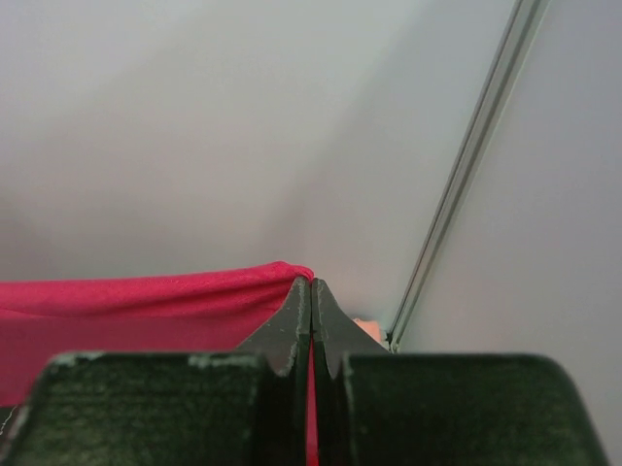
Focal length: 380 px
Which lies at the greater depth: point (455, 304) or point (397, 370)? Point (455, 304)
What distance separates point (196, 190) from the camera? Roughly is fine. 65 centimetres
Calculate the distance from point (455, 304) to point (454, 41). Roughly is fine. 41 centimetres
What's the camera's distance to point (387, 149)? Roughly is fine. 62 centimetres
